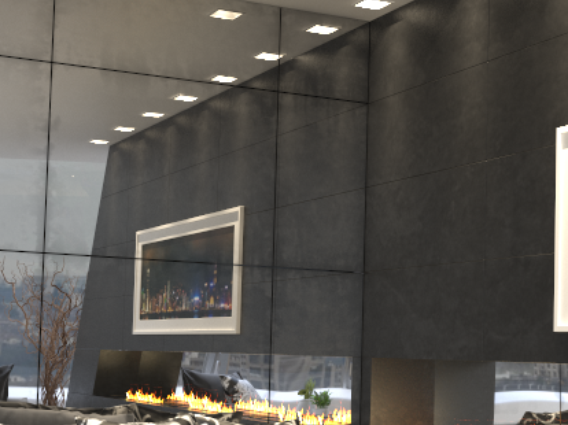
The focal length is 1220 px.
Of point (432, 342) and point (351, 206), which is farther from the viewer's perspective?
point (351, 206)

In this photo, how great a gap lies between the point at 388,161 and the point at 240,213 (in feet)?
2.58

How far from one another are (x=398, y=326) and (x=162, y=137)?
4.76ft

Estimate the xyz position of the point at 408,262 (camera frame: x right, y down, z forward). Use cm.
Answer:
(59, 24, 582)

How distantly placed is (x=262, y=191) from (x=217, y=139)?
13.4 inches

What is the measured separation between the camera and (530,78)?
5.06 meters

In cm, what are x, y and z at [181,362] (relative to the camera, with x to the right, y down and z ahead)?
(-49, 71, 574)

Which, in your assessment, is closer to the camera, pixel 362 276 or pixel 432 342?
pixel 432 342

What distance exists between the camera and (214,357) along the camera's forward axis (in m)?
5.82

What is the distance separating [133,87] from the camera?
18.9ft

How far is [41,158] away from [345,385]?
74.1 inches

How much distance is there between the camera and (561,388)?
528cm

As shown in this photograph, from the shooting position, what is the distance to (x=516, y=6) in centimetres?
519

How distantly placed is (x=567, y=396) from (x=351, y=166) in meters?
1.68

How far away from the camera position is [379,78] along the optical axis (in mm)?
6222

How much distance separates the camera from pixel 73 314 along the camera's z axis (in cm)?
554

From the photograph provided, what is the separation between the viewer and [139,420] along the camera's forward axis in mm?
5627

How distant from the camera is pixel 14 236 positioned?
17.9 feet

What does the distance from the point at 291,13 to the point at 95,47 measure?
1049mm

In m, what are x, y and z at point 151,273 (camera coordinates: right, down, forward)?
(-0.62, 0.29, 5.72)

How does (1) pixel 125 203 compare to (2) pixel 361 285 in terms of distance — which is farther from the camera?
(2) pixel 361 285
